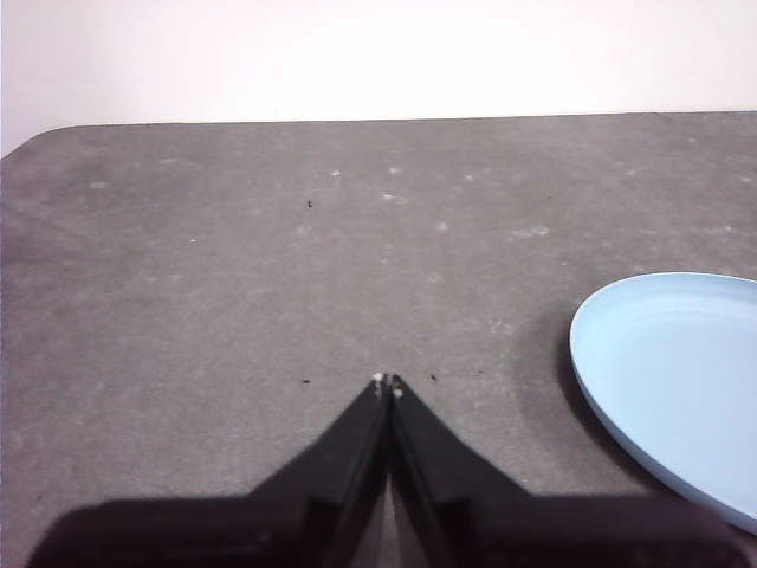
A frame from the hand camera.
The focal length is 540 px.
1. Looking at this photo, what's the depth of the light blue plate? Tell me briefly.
Roughly 0.325 m.
